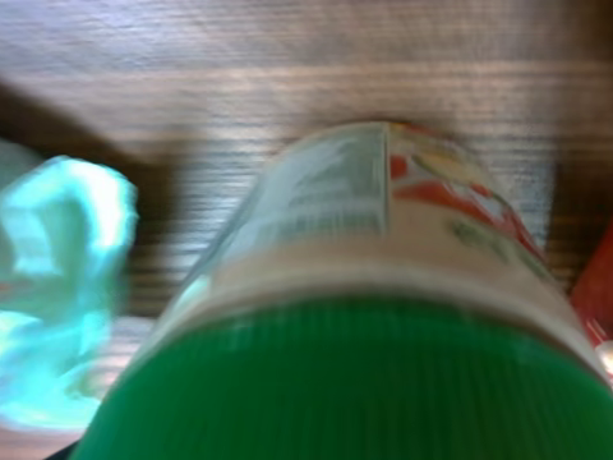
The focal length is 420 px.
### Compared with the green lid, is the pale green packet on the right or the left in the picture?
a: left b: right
a: left

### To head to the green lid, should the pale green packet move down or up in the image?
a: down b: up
a: down

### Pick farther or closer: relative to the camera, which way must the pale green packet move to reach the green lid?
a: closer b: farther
a: closer

